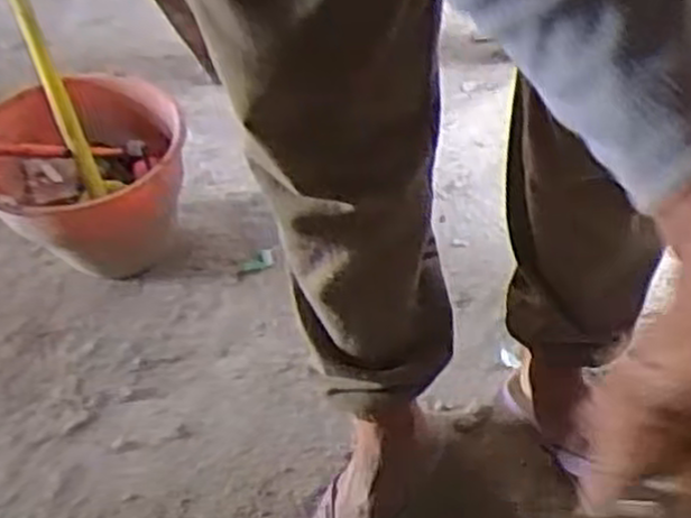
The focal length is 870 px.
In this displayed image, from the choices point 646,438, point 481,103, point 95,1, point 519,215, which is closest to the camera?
point 646,438

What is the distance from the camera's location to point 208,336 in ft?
3.705

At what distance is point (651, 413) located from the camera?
29.5 centimetres

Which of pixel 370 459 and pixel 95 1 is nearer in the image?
pixel 370 459

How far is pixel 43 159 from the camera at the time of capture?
120.6 centimetres

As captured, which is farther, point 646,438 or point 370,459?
point 370,459

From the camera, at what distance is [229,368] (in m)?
1.079

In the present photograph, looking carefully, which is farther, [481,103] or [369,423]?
[481,103]

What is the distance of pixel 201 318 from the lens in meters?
1.146

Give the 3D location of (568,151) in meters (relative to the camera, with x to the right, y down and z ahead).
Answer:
(0.172, -0.083, 0.662)

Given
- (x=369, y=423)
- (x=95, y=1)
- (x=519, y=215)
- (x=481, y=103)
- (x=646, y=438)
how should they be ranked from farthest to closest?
(x=95, y=1), (x=481, y=103), (x=369, y=423), (x=519, y=215), (x=646, y=438)

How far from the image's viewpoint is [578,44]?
324mm

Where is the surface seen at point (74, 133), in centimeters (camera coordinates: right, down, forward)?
(-32.9, -15.3, 120.9)

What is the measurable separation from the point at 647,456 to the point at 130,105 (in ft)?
3.402

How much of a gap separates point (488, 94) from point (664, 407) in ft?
3.482

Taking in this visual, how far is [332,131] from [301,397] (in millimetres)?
431

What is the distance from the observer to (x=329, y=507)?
853 mm

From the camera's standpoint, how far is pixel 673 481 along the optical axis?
0.942 feet

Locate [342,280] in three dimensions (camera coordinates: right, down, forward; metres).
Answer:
(0.001, 0.019, 0.729)

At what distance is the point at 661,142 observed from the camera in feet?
1.021

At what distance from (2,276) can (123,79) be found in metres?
0.312

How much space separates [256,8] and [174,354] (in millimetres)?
616

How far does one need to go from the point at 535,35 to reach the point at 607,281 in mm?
427
